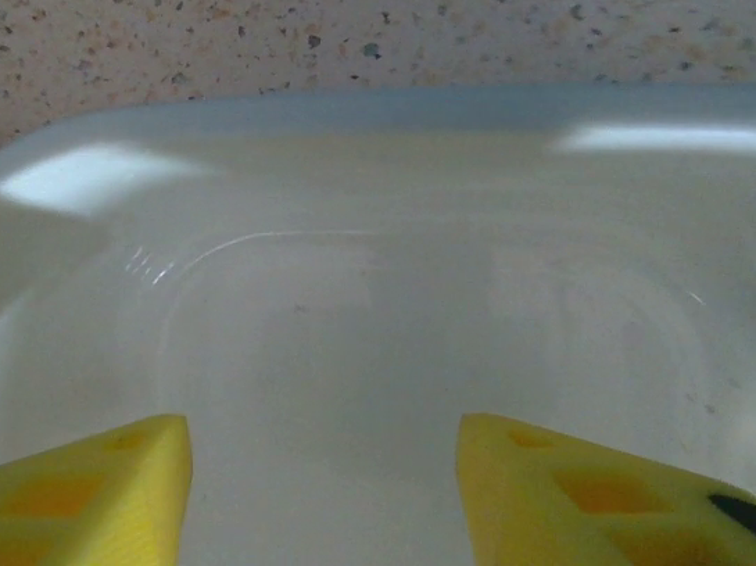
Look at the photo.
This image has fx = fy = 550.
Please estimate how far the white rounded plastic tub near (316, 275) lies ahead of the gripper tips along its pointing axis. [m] 0.044
